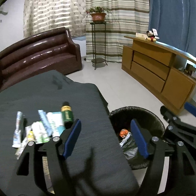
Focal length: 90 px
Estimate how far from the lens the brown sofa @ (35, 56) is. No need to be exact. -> That's 1.46 meters.
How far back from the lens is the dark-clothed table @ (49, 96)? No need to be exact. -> Roughly 0.28 meters.
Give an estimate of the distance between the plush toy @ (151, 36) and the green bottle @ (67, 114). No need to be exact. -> It's about 1.41 meters.
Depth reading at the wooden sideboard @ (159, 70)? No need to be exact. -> 0.88 meters from the camera.
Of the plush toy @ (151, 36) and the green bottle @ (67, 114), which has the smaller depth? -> The green bottle is closer.
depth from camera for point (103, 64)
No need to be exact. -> Estimated at 1.92 meters.
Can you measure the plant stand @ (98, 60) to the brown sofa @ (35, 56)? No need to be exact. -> Around 1.37 meters.
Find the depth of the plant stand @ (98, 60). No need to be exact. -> The plant stand @ (98, 60) sits about 1.81 meters away.
